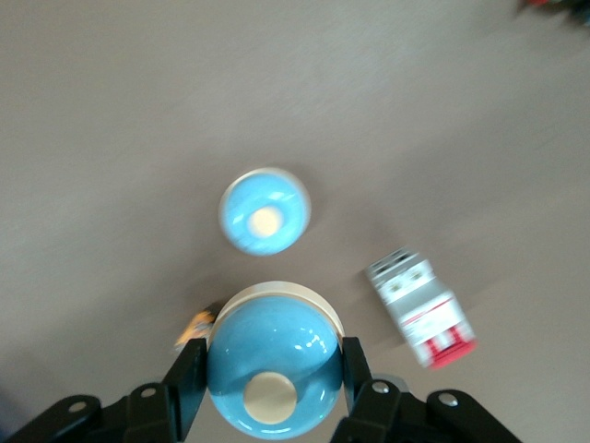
> Where in the image can you see the circuit breaker?
(x=423, y=308)
> Work out how far the surface at (x=63, y=149) is from the camera's viewpoint. Use a full sentence.
The distance from the camera to the surface at (x=63, y=149) is 25.7 cm.
